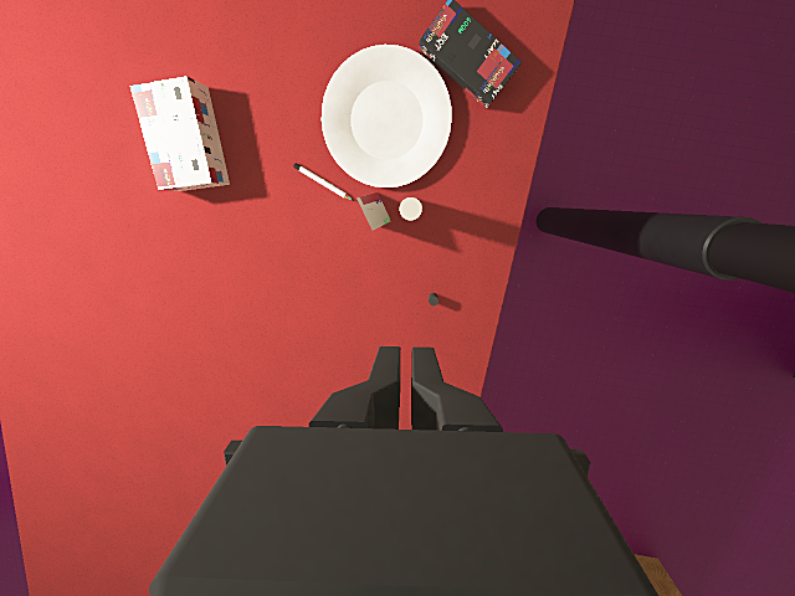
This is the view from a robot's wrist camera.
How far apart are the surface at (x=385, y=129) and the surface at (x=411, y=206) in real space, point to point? 14.2 centimetres
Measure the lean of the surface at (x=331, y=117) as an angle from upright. 75 deg
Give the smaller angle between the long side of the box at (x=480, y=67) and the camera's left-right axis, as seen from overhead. 38 deg
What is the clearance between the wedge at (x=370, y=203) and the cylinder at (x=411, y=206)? 2.4 centimetres
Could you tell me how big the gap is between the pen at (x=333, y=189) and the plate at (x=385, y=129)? 2.8 centimetres
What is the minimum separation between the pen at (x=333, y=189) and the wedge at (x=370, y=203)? 1.8 centimetres
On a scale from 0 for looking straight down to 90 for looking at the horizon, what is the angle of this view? 16 deg
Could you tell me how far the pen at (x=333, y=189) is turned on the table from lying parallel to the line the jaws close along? 30 deg
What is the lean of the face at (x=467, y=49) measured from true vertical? 90 deg
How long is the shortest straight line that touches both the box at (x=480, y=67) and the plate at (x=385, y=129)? 0.7 centimetres
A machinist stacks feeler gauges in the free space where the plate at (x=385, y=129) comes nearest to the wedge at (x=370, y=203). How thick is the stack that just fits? 0.9 centimetres
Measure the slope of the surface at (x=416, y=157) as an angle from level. 19 deg
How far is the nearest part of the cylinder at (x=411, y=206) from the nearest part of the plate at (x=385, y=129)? 2.0 centimetres
